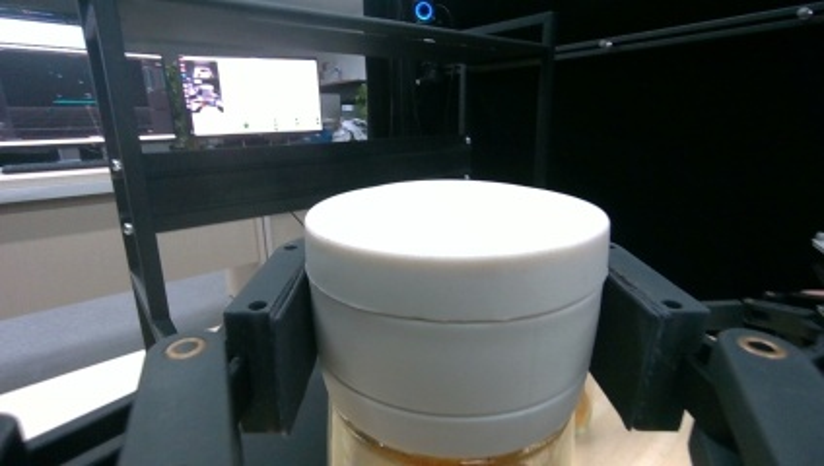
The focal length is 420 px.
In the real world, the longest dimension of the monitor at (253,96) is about 567mm.
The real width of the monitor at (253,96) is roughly 306mm.
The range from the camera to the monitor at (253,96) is 1796mm.
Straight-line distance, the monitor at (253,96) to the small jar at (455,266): 1954mm.
